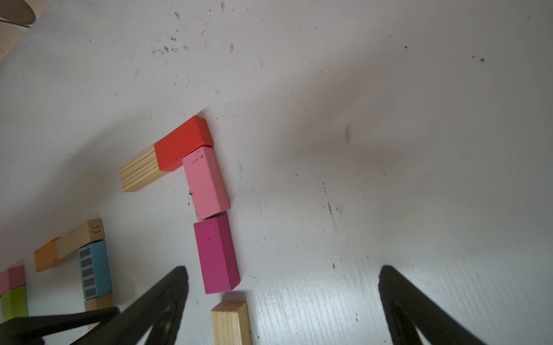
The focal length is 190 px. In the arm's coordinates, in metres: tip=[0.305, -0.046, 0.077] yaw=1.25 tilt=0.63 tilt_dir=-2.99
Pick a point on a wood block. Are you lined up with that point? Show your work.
Wood block: pixel (229, 313)
Going straight down, the gripper lands at: (308, 240)
Error right in the picture ≈ -0.069 m
Error up in the picture ≈ -0.062 m
Picture right, in the arm's axes = (cos(yaw), sin(yaw)) = (cos(1.25), sin(1.25)) = (0.315, 0.949)
Picture up, in the arm's axes = (-sin(yaw), cos(yaw)) = (-0.949, 0.315)
Move = error right × picture right + error up × picture up = -0.069 × (0.315, 0.949) + (-0.062) × (-0.949, 0.315) = (0.037, -0.085) m
Goal = tip + move = (0.305, -0.046) + (0.037, -0.085) = (0.342, -0.131) m
Length of the move = √(0.037² + (-0.085)²) = 0.093 m
Lined up (within 0.02 m)? 0.093 ≥ 0.02, so no
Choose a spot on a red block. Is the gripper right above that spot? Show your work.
Red block: pixel (191, 135)
Going straight down, the gripper lands at: (308, 240)
Error right in the picture ≈ -0.113 m
Error up in the picture ≈ 0.090 m
Picture right, in the arm's axes = (cos(yaw), sin(yaw)) = (cos(1.25), sin(1.25)) = (0.315, 0.949)
Picture up, in the arm's axes = (-sin(yaw), cos(yaw)) = (-0.949, 0.315)
Move = error right × picture right + error up × picture up = -0.113 × (0.315, 0.949) + 0.090 × (-0.949, 0.315) = (-0.121, -0.079) m
Goal = tip + move = (0.305, -0.046) + (-0.121, -0.079) = (0.184, -0.125) m
Length of the move = √((-0.121)² + (-0.079)²) = 0.145 m
Lined up (within 0.02 m)? 0.145 ≥ 0.02, so no
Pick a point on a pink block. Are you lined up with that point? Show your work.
Pink block: pixel (214, 239)
Going straight down, the gripper lands at: (308, 240)
Error right in the picture ≈ -0.085 m
Error up in the picture ≈ -0.002 m
Picture right, in the arm's axes = (cos(yaw), sin(yaw)) = (cos(1.25), sin(1.25)) = (0.315, 0.949)
Picture up, in the arm's axes = (-sin(yaw), cos(yaw)) = (-0.949, 0.315)
Move = error right × picture right + error up × picture up = -0.085 × (0.315, 0.949) + (-0.002) × (-0.949, 0.315) = (-0.025, -0.081) m
Goal = tip + move = (0.305, -0.046) + (-0.025, -0.081) = (0.280, -0.127) m
Length of the move = √((-0.025)² + (-0.081)²) = 0.085 m
Lined up (within 0.02 m)? 0.085 ≥ 0.02, so no
